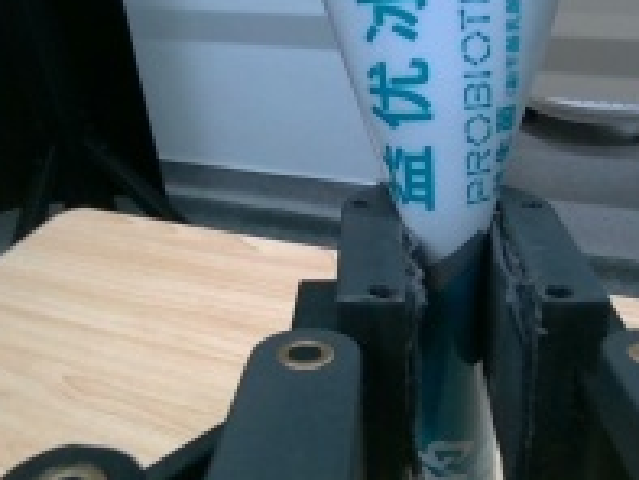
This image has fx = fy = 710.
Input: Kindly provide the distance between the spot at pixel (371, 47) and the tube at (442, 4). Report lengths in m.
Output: Approx. 0.01 metres
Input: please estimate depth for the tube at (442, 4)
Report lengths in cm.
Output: Approx. 7 centimetres
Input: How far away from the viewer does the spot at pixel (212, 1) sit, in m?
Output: Approx. 1.60 metres
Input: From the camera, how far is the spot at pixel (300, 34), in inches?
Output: Approx. 61 inches
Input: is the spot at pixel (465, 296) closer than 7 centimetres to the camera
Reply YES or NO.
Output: NO
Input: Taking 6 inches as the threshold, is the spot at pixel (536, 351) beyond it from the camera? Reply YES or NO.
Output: NO
